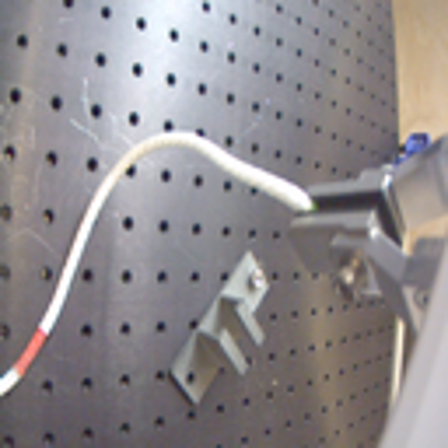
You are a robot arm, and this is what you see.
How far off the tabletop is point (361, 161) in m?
It's 0.000 meters up.
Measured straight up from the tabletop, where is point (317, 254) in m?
Its height is 0.129 meters.
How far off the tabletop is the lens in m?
The camera is at 0.213 meters.
